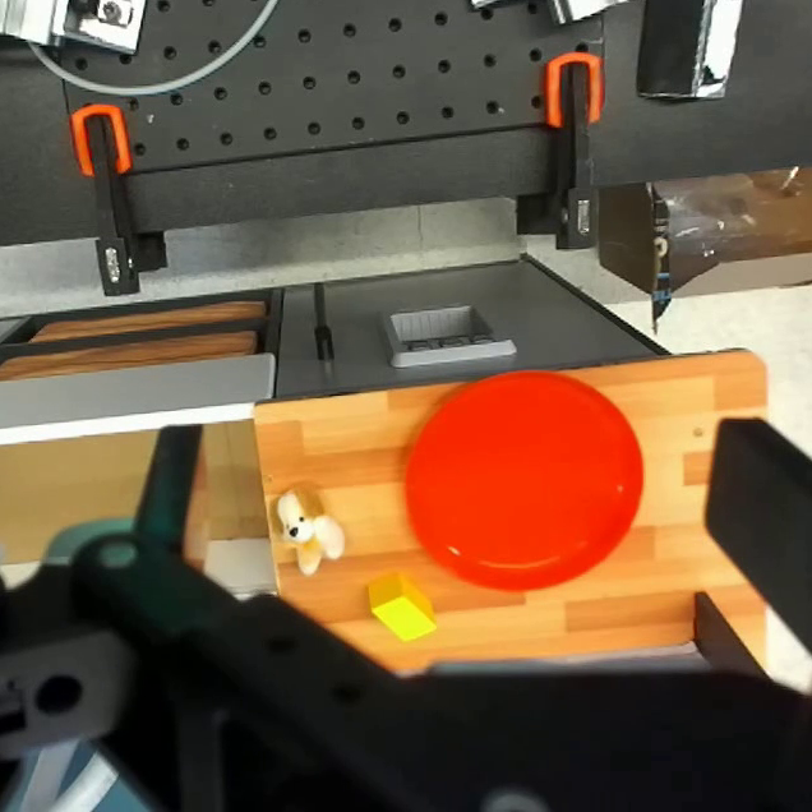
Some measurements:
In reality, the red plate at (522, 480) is 18 centimeters wide.
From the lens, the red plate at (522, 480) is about 72 centimeters away.
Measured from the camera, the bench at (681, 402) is 71 centimeters away.
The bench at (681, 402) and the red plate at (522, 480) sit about 13 centimeters from each other.
